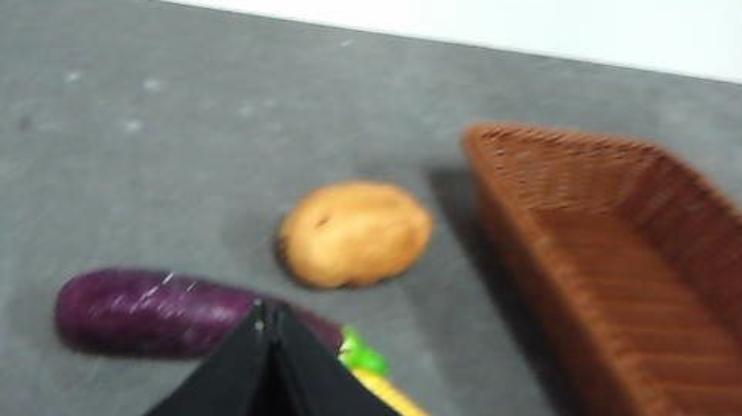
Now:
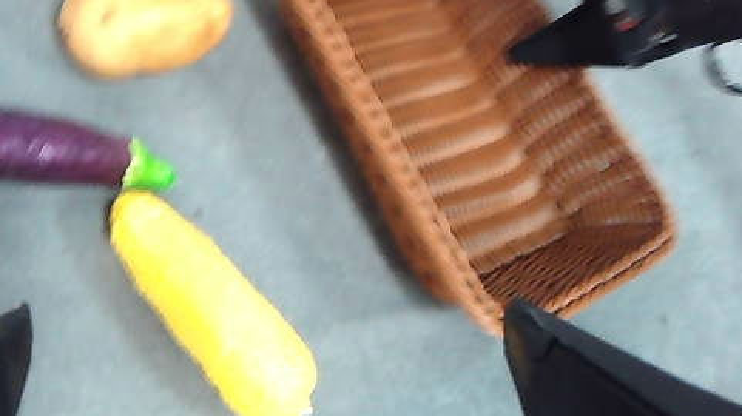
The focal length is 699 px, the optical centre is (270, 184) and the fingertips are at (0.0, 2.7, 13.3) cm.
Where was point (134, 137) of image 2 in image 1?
[347, 324]
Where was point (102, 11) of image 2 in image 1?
[318, 218]
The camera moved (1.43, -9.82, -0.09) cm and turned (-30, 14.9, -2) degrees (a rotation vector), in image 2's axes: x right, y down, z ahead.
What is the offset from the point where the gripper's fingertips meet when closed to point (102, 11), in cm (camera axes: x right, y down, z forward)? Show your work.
Same point in image 1: (318, 218)
Lens distortion: small
Without the rotation = (318, 218) rotated by (30, -14.9, 2) degrees = (130, -182)
Disparity in y = -182 - 11 = -193 px
Pixels from centre = -182 - 184 = -366 px
Depth = (focal length × move down - pixels from centre × move ahead) / disparity = (699 × (-9.82) - (-366) × (-0.09)) / (-193) = (-6864.18 - 32.94) / (-193) = -6897.12 / (-193) = 35.7 cm
Right of the camera = (x - centre x) × depth / focal length = (102 - 270) × 35.7 / 699 = -8.6 cm
Down from the camera = (y - centre y) × depth / focal length = (11 - 184) × 35.7 / 699 = -8.8 cm
Offset = (right, down, depth) - fingertips = (-8.6, -8.8, 35.7) - (0.0, 2.7, 13.3) = (-8.6, -11.5, 22.4) cm
If I closed now, would that point be between the fingertips? no
